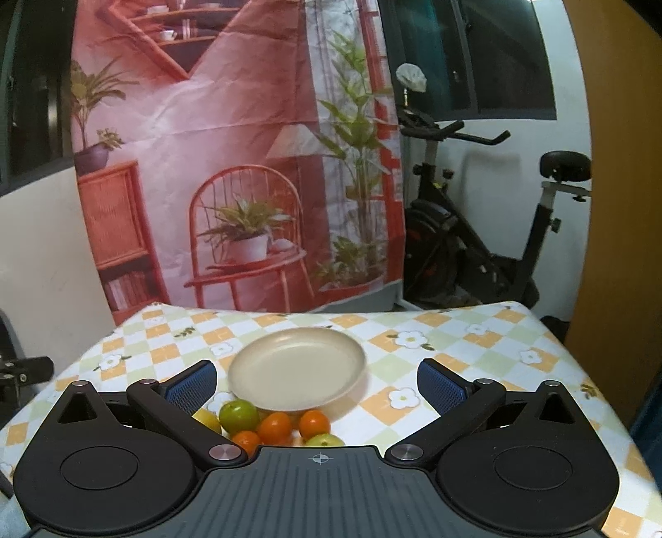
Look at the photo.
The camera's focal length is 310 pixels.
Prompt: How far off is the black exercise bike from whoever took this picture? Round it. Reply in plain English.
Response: The black exercise bike sits about 131 cm away.

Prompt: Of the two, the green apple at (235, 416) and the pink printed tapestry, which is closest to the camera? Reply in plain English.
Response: The green apple is nearer the lens.

